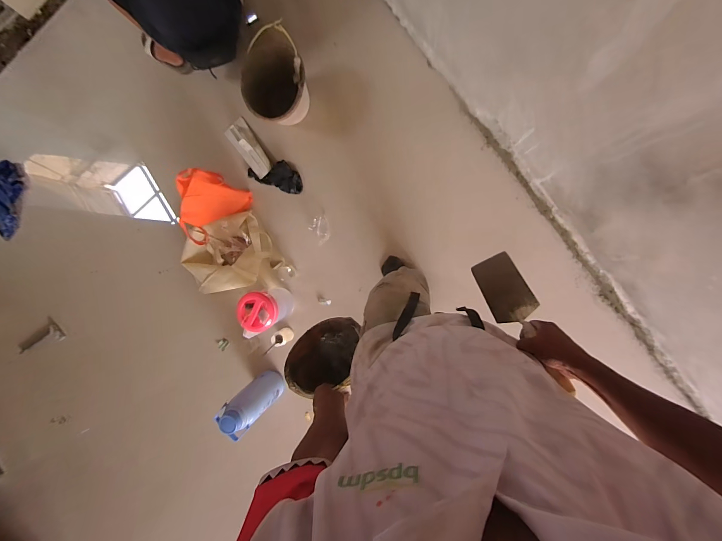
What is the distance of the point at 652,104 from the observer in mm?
608

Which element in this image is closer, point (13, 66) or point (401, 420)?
point (401, 420)

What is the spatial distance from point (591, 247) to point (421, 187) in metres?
0.685

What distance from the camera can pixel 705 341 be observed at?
926 millimetres

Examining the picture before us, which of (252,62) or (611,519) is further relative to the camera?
(252,62)

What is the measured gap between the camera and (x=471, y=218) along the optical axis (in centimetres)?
135.1

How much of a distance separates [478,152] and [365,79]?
23.69 inches

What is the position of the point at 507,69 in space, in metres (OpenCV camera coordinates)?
(0.430, -0.588, 0.913)

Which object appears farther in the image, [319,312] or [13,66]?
[13,66]

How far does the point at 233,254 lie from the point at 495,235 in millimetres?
1184

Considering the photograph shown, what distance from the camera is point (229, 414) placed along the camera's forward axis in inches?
44.77

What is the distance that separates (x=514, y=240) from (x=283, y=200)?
3.364 ft

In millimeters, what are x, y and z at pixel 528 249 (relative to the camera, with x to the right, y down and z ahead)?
(704, -88, 1310)

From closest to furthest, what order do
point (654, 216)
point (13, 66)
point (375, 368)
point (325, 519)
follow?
point (325, 519)
point (375, 368)
point (654, 216)
point (13, 66)

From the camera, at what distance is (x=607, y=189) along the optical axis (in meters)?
0.870

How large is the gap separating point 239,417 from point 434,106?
4.770 feet

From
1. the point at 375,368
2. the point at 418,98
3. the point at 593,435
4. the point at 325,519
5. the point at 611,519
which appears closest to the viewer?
the point at 611,519

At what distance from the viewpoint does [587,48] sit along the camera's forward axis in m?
0.648

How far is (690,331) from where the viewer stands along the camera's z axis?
949 millimetres

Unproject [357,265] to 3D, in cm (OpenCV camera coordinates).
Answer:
(-1.4, -2.2, 141.0)

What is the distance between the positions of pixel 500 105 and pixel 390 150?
0.472 metres

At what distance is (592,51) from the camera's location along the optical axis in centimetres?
64.1

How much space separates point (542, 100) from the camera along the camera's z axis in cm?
85.9
